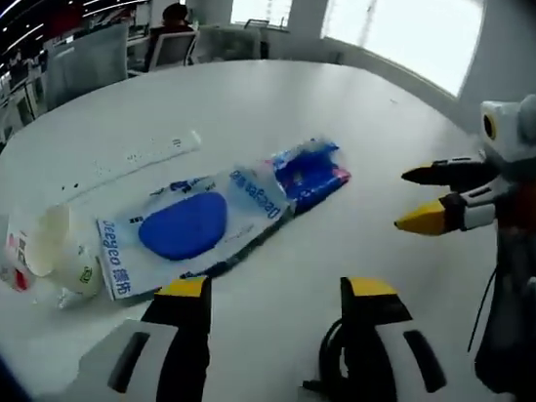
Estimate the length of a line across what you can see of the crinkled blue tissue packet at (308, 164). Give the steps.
Real span ~ 8.0 cm
Edge pixels: (298, 146), (326, 196)
Span in pixels = sqrt((326 - 298)**2 + (196 - 146)**2) = 57 px
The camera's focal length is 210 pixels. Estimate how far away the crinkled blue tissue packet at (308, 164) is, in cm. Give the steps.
Distance = focal length * real span / span in pixels = 210 * 8.0 / 57 = 29.5 cm
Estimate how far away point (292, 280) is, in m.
0.196
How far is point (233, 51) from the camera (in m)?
1.325
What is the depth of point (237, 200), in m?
0.248
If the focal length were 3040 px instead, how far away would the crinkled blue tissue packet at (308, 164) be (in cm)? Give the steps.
Distance = focal length * real span / span in pixels = 3040 * 8.0 / 57 = 426.7 cm
